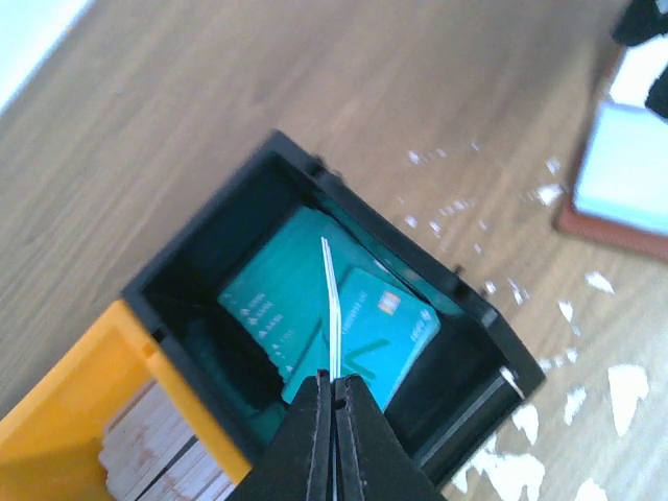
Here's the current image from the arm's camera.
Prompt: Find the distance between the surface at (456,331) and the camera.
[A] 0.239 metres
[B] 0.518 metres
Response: A

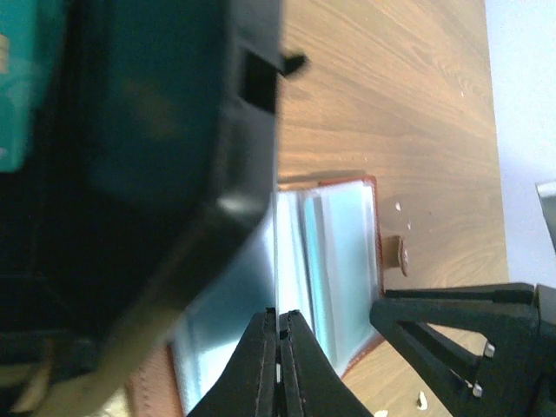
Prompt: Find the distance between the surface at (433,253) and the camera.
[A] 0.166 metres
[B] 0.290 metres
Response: B

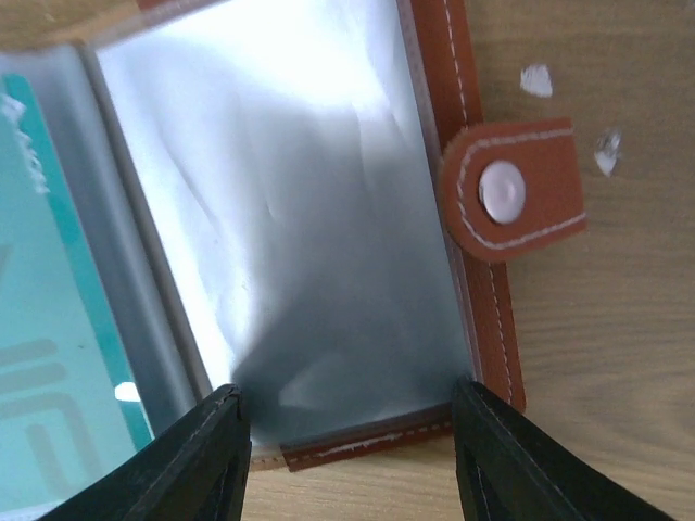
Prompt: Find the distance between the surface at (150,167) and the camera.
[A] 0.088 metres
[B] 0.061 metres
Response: A

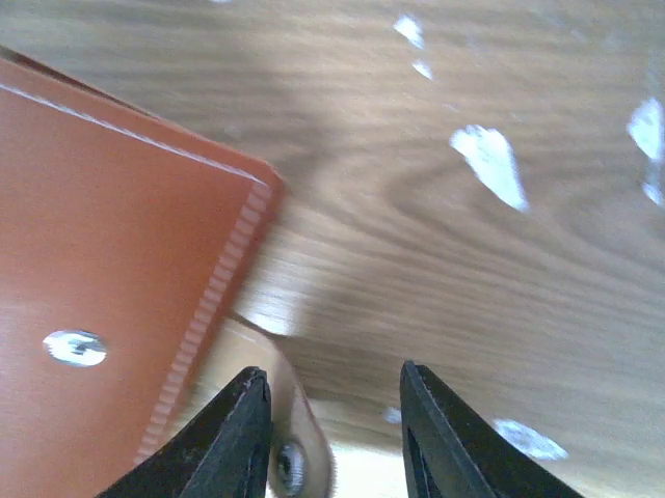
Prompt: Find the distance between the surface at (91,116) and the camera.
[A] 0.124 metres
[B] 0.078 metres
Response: B

